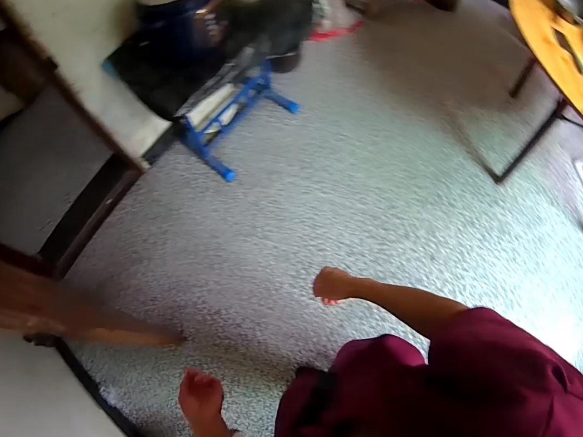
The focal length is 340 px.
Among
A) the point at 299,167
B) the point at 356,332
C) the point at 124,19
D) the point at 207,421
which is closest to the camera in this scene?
the point at 207,421

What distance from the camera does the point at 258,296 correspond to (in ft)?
4.58

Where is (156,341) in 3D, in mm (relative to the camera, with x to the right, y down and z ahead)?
(-601, 557, 1372)

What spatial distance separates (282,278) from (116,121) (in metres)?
0.96

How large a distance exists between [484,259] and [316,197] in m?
0.84

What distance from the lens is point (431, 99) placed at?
1.67m

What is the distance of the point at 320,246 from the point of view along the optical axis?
4.795 ft

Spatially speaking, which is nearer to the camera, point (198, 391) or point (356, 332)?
point (198, 391)

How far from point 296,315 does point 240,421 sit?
527mm

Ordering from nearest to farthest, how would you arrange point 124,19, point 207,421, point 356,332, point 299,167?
point 207,421 < point 124,19 < point 356,332 < point 299,167

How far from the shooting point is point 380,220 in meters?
1.47

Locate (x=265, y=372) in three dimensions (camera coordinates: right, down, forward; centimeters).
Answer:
(-10.8, 63.1, 129.4)

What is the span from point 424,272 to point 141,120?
4.642 ft

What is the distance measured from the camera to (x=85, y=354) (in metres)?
1.35

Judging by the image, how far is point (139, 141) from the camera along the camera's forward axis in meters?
1.47

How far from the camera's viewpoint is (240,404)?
1254 mm

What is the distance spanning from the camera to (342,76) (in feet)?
5.70

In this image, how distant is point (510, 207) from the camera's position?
4.704 ft

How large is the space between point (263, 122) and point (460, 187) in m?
1.03

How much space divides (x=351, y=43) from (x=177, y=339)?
1836 mm

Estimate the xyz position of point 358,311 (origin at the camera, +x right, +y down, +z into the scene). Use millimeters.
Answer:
(272, 387, 1354)
